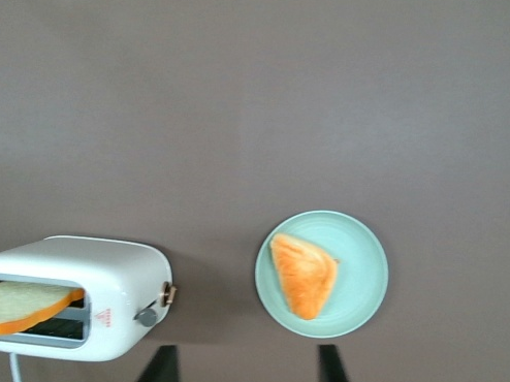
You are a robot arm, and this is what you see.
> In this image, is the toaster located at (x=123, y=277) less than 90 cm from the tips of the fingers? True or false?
true
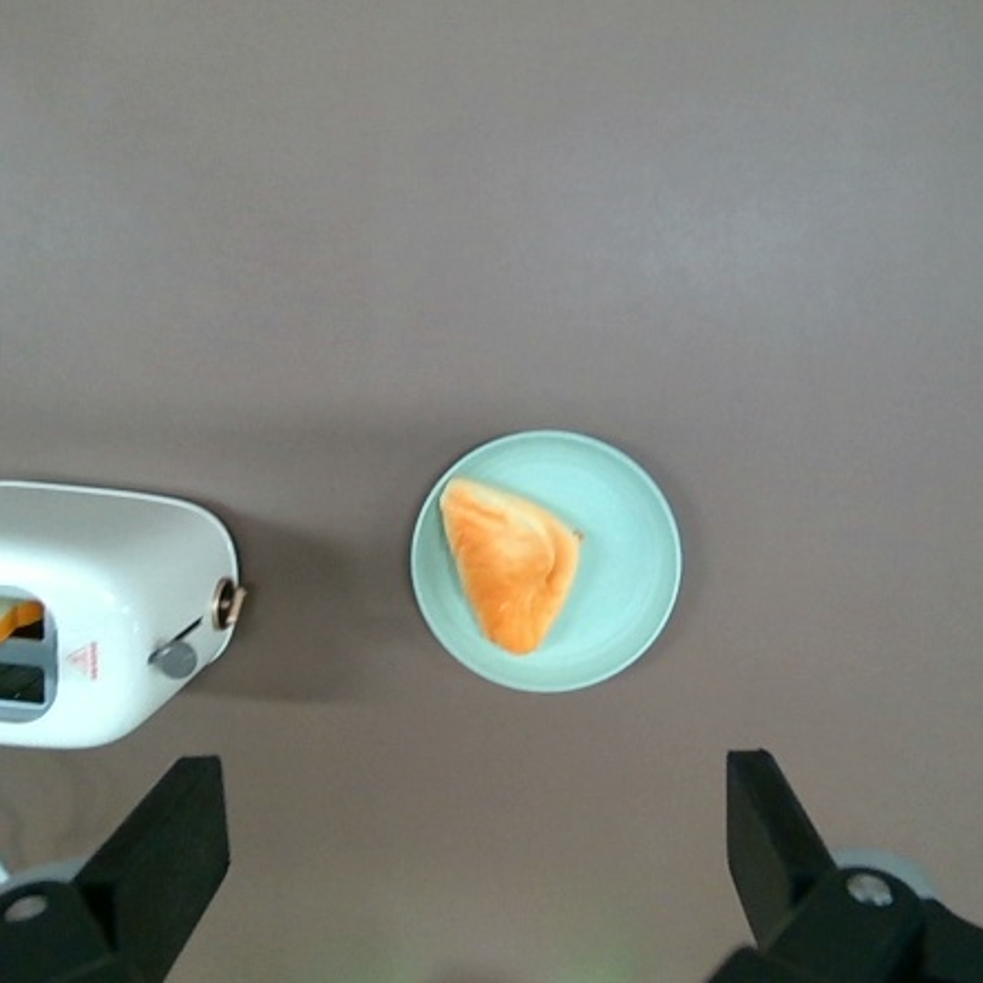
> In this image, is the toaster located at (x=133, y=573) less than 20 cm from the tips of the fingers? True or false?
false
